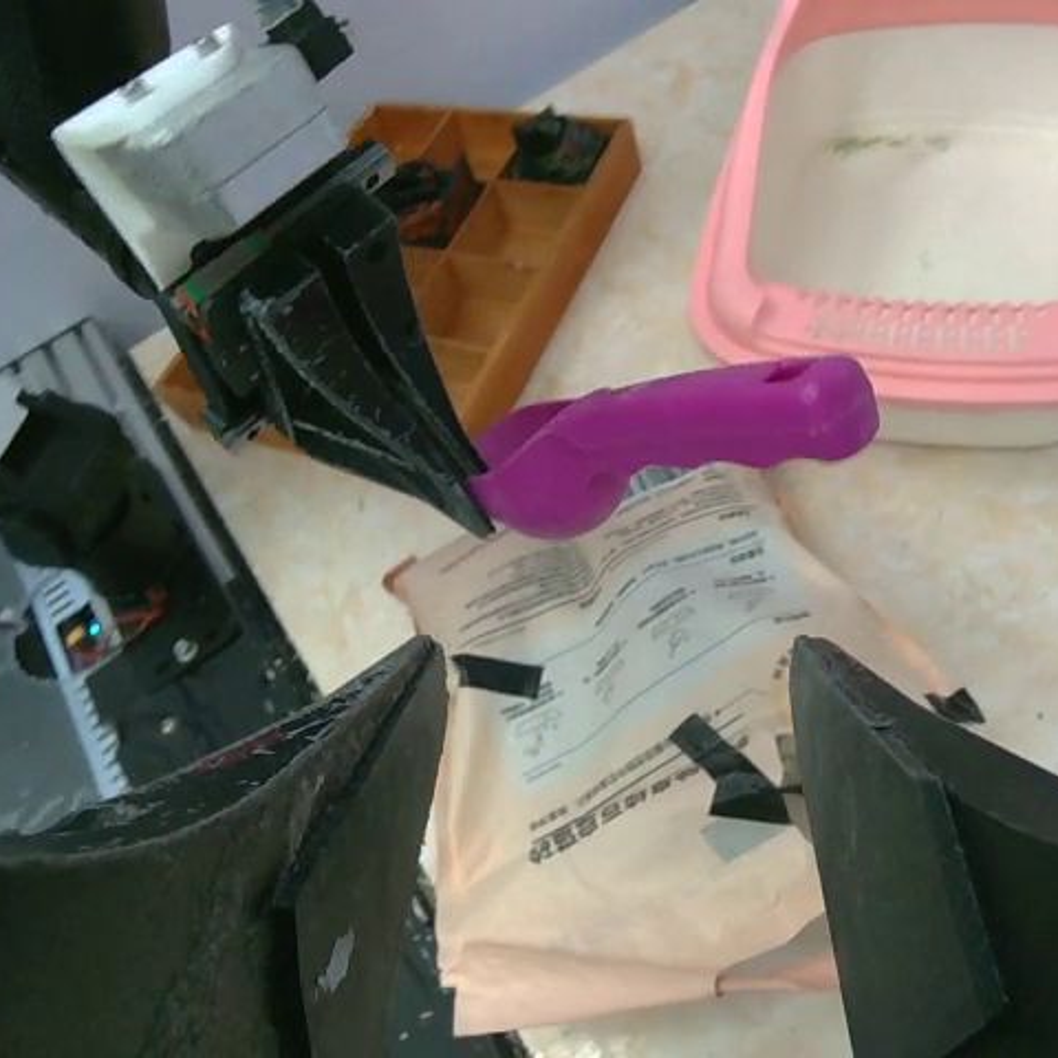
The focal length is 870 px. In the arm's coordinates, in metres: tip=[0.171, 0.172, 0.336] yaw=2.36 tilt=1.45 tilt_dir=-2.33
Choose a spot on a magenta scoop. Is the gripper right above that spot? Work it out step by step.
Magenta scoop: at (565, 461)
Where the gripper would land: (726, 913)
Gap right in the picture ~ -0.035 m
Gap up in the picture ~ 0.109 m
Picture right, in the arm's axes = (cos(yaw), sin(yaw)) = (cos(2.36), sin(2.36)) = (-0.710, 0.704)
Picture up, in the arm's axes = (-sin(yaw), cos(yaw)) = (-0.704, -0.710)
Move = gap right * picture right + gap up * picture up = -0.035 * (-0.710, 0.704) + 0.109 * (-0.704, -0.710) = (-0.052, -0.102) m
Goal = tip + move = (0.171, 0.172) + (-0.052, -0.102) = (0.119, 0.070) m
Length of the move = sqrt((-0.052)**2 + (-0.102)**2) = 0.114 m
Lined up (within 0.02 m)? 0.114 >= 0.02, so no
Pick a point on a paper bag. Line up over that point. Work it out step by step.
Paper bag: at (594, 891)
Where the gripper would land: (726, 913)
Gap right in the picture ~ -0.059 m
Gap up in the picture ~ 0.012 m
Picture right, in the arm's axes = (cos(yaw), sin(yaw)) = (cos(2.36), sin(2.36)) = (-0.710, 0.704)
Picture up, in the arm's axes = (-sin(yaw), cos(yaw)) = (-0.704, -0.710)
Move = gap right * picture right + gap up * picture up = -0.059 * (-0.710, 0.704) + 0.012 * (-0.704, -0.710) = (0.033, -0.050) m
Goal = tip + move = (0.171, 0.172) + (0.033, -0.050) = (0.204, 0.122) m
Length of the move = sqrt(0.033**2 + (-0.050)**2) = 0.060 m
Lined up before the move (within 0.02 m)? 0.060 >= 0.02, so no
